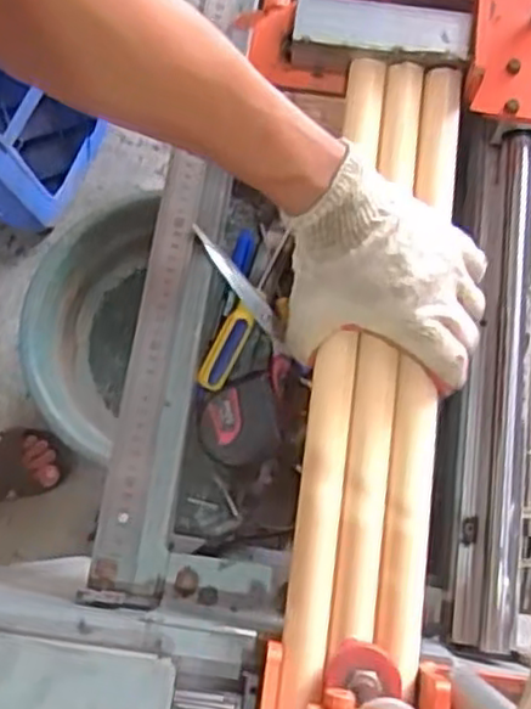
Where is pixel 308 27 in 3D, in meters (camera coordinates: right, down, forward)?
(0.030, -0.231, 0.562)

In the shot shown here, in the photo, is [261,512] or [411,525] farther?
[261,512]

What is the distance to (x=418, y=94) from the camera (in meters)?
0.596

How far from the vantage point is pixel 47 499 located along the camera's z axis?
1.256 meters

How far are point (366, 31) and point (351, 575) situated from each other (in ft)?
1.205

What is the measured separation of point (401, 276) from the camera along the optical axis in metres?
0.501

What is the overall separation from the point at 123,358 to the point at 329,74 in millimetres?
759

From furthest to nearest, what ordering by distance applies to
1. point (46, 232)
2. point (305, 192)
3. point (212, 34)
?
point (46, 232)
point (305, 192)
point (212, 34)

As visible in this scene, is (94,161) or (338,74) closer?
(338,74)

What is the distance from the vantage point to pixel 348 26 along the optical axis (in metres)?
0.567

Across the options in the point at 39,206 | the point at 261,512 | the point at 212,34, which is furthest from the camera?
the point at 39,206

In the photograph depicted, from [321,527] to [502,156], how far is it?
1.099ft

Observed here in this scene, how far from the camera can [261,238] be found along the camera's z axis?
0.668 meters

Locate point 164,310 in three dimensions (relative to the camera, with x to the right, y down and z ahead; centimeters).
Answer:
(-7.6, -3.4, 62.8)

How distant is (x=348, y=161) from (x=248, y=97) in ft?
0.273

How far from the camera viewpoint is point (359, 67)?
0.584 metres

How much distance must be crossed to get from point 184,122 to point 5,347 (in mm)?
926

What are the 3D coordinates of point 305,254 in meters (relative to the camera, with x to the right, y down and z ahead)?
(0.025, -0.062, 0.508)

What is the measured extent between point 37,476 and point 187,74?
0.926 meters

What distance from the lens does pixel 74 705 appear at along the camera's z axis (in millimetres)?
485

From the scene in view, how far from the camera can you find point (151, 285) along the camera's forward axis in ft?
2.087

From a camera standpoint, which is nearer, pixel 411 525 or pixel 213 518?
pixel 411 525

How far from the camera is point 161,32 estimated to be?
0.370 meters
